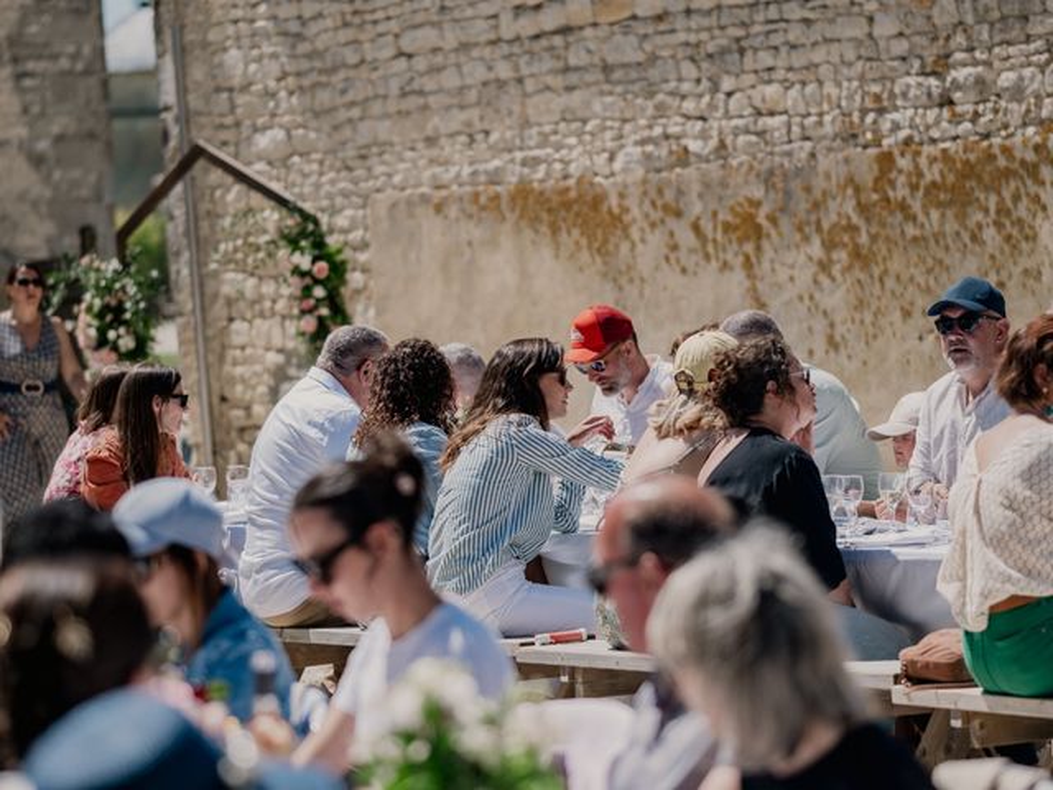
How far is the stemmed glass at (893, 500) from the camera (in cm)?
1041.2
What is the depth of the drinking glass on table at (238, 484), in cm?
1253.0
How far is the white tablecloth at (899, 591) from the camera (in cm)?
896.7
